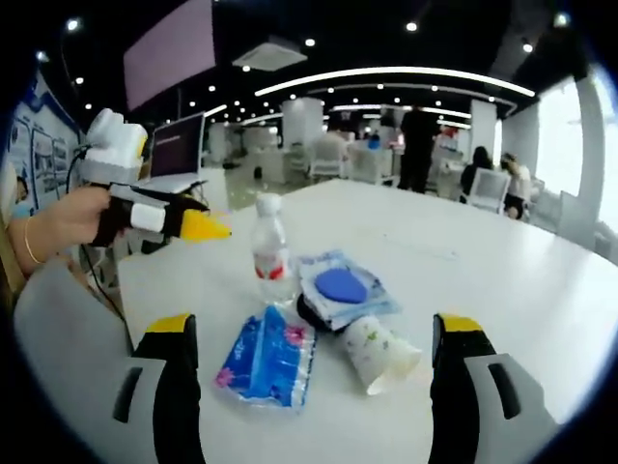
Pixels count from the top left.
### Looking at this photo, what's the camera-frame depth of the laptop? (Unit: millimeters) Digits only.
600

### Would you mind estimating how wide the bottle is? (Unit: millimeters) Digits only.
48

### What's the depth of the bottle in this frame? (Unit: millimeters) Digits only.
270

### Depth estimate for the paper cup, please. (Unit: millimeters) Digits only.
156

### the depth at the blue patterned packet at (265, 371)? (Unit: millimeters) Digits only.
180

